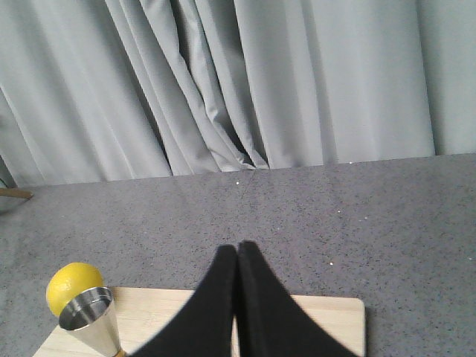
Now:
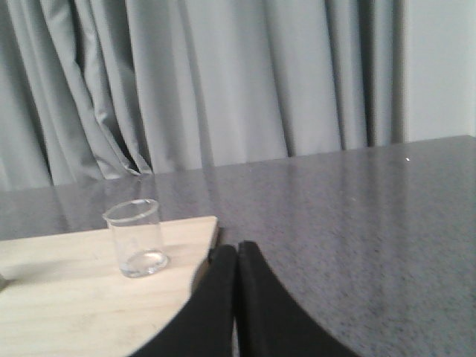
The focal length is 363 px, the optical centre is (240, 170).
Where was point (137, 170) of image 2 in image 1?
[253, 165]
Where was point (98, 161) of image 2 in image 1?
[212, 152]
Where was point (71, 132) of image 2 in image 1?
[183, 128]
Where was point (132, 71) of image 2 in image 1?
[241, 58]
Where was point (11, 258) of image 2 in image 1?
[150, 328]
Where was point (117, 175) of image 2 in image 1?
[233, 168]
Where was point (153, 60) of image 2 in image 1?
[266, 45]
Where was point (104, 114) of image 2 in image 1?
[215, 110]
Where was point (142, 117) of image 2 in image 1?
[255, 111]
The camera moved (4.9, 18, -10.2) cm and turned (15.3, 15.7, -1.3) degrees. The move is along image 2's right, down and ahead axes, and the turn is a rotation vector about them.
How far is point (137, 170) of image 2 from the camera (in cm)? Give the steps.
Same point in image 1: (253, 165)
Lens distortion: small
Without the rotation = (253, 165) rotated by (-15.3, -15.7, 1.3) degrees = (149, 265)
Shift in y = 265 - 170 = 95 px
Pixels from centre = 265 - 170 = 95 px
Depth = (focal length · move down - pixels from centre · move ahead) / shift = (363 · 18 - 95 · (-10.2)) / 95 = (6534 - (-969)) / 95 = 7503 / 95 = 79.0 cm
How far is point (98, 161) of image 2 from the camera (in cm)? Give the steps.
Same point in image 1: (212, 152)
Lens distortion: small
Without the rotation = (212, 152) rotated by (-15.3, -15.7, 1.3) degrees = (104, 251)
Shift in y = 251 - 161 = 90 px
Pixels from centre = 251 - 170 = 81 px
Depth = (focal length · move down - pixels from centre · move ahead) / shift = (363 · 18 - 81 · (-10.2)) / 90 = (6534 - (-826.2)) / 90 = 7360.2 / 90 = 81.8 cm
